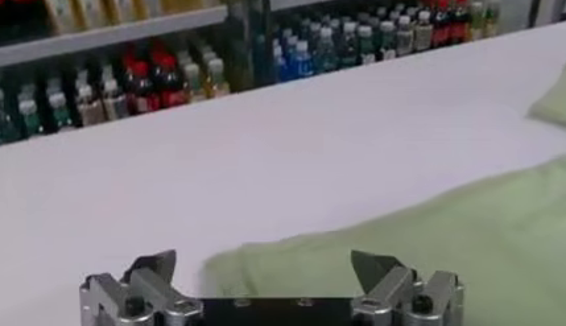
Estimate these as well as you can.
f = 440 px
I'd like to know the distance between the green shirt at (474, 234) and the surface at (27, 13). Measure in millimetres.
About 1080 millimetres.

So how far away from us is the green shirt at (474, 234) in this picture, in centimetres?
The depth is 30 centimetres.

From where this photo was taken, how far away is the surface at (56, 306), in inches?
10 inches.

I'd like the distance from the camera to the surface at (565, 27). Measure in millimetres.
Depth: 613 millimetres.

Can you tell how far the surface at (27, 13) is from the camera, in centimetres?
Close to 97 centimetres.

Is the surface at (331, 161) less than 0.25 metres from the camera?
no

